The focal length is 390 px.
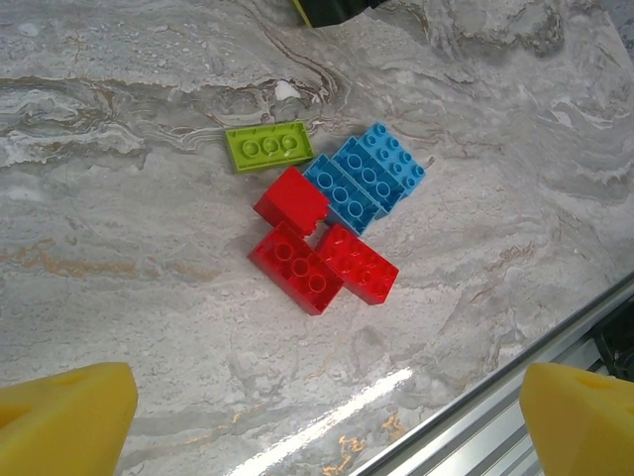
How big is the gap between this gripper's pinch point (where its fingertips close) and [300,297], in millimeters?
178

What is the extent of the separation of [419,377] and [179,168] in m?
0.245

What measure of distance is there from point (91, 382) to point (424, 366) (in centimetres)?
28.2

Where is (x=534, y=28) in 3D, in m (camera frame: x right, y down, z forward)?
(0.276, -0.273, 0.499)

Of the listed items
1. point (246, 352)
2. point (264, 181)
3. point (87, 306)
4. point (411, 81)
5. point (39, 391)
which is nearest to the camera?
point (39, 391)

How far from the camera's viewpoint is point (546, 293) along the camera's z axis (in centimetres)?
39.3

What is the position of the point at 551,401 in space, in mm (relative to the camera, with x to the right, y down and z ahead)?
(49, 34, 82)

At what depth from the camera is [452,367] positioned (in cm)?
32.7

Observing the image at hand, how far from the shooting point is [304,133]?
0.307m

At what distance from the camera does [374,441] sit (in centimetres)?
28.6

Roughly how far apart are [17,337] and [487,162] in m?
0.415

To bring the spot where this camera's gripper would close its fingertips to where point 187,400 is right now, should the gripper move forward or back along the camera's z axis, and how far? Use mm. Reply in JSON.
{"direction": "forward", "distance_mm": 150}

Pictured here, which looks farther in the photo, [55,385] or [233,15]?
[233,15]

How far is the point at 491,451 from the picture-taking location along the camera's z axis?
32.4cm

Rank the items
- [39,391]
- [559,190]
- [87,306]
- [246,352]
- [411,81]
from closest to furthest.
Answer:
1. [39,391]
2. [87,306]
3. [246,352]
4. [411,81]
5. [559,190]

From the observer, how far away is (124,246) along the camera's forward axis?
24.9cm

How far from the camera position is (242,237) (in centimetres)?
28.1

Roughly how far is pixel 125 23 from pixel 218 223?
164 mm

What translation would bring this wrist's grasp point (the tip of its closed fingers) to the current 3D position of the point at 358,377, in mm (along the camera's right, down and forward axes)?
(26, 69, 199)

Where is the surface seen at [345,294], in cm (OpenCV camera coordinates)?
(1.8, 4.3, 30.3)

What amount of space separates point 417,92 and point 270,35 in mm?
152

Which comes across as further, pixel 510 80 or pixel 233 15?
pixel 510 80

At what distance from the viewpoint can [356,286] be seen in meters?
0.292

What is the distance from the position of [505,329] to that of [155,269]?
30.8cm

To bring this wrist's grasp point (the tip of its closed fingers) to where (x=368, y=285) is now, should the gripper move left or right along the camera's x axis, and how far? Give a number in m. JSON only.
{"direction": "right", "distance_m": 0.033}

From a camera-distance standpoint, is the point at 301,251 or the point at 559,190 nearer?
the point at 301,251

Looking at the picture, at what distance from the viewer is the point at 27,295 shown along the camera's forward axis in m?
0.223
